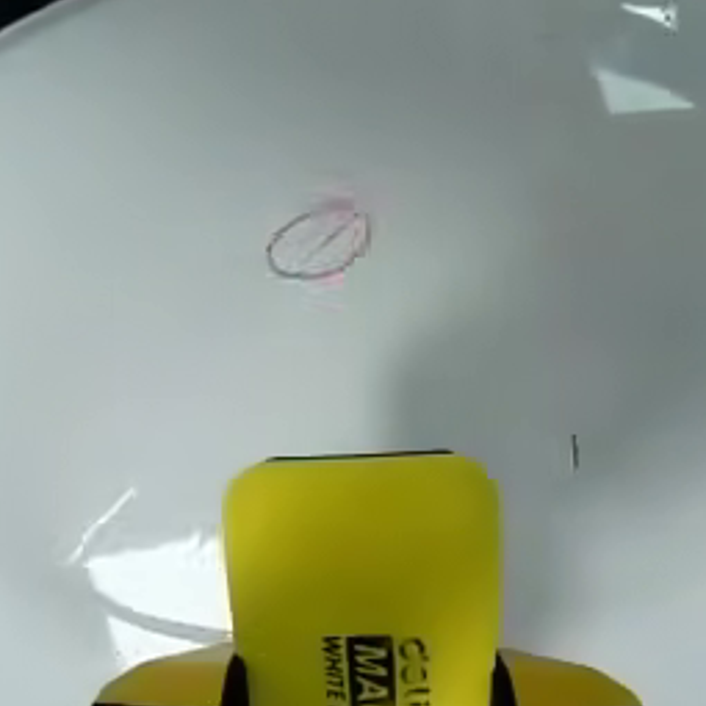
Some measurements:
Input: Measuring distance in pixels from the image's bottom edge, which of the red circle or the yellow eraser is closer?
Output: the yellow eraser
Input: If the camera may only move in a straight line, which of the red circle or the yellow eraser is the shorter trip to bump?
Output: the yellow eraser
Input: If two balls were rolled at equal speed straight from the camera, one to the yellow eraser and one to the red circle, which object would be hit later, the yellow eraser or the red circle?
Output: the red circle
